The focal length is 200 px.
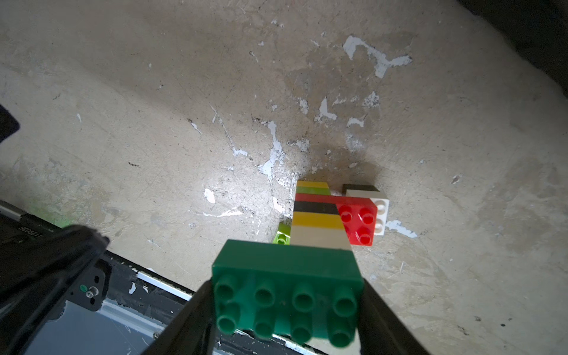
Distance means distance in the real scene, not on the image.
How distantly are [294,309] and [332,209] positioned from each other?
0.07 metres

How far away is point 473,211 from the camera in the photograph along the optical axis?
7.96 inches

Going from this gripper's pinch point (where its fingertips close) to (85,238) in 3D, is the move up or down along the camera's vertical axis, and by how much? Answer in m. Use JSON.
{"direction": "up", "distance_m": 0.030}

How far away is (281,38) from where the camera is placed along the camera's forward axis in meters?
0.18

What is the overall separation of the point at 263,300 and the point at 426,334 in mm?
275

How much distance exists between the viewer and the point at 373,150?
19.8 centimetres

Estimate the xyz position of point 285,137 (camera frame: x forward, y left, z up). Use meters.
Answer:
(0.203, -0.003, 0.037)

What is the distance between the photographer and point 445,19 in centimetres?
16.8

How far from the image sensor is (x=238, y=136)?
208 millimetres

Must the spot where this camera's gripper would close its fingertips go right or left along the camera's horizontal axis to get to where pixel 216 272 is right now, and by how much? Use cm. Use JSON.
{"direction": "left", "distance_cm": 2.8}

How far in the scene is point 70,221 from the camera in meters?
0.25

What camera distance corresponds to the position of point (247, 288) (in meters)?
0.08

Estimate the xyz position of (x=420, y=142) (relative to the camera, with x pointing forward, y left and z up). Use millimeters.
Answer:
(192, -132, 31)

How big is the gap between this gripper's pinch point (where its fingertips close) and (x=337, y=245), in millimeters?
34

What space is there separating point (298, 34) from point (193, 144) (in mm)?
145

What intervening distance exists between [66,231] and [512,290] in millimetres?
371

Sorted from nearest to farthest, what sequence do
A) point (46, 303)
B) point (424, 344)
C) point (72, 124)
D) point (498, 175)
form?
1. point (46, 303)
2. point (498, 175)
3. point (72, 124)
4. point (424, 344)

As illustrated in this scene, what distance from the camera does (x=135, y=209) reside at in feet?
0.79

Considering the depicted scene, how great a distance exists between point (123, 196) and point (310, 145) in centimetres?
22.7

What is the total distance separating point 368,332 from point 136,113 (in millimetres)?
262

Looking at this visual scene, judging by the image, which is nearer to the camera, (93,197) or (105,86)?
(105,86)

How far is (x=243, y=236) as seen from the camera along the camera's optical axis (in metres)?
0.23

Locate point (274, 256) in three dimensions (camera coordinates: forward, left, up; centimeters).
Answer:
(9.0, 0.3, -3.4)

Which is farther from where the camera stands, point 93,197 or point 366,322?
point 93,197

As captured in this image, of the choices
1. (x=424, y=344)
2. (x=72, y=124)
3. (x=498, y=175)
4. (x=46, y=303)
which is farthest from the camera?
(x=424, y=344)

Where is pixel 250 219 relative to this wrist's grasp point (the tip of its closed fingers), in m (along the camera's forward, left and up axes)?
(0.133, 0.037, 0.004)

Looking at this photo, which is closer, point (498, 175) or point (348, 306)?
point (348, 306)
